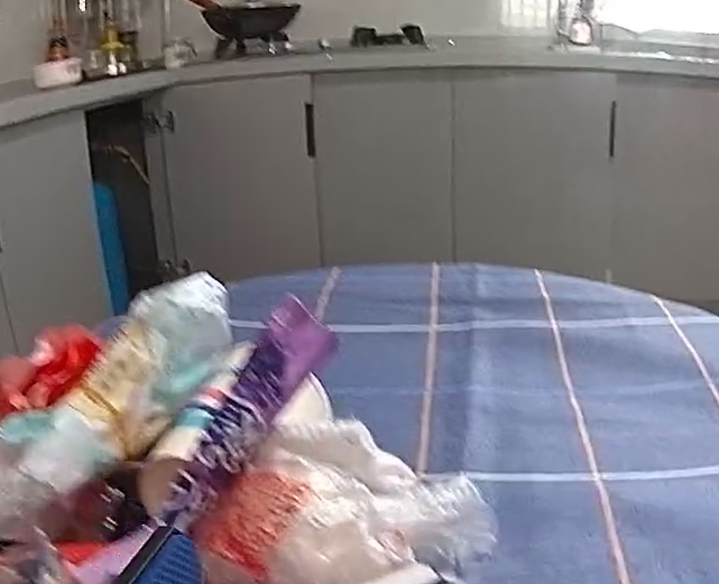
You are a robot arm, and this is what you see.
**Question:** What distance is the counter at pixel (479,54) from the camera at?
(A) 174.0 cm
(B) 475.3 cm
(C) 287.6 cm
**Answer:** A

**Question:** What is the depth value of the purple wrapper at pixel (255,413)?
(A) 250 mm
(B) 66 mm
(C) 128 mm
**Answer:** A

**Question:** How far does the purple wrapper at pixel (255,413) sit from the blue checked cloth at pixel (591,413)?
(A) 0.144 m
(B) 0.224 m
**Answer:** B

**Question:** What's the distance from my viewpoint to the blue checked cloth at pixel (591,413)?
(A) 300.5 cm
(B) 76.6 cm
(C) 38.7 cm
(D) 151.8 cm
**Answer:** C

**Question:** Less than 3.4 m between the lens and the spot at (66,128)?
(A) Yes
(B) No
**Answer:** A

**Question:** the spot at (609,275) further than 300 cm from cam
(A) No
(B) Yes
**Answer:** A

